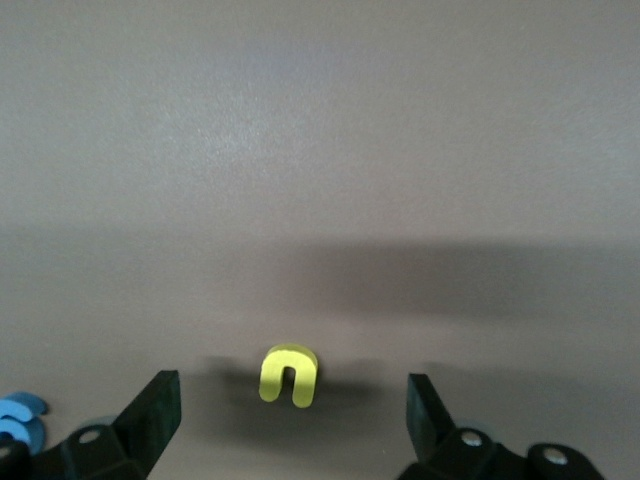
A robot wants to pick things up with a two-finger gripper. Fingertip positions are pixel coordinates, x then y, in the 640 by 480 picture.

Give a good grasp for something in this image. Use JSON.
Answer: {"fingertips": [[239, 360], [342, 382]]}

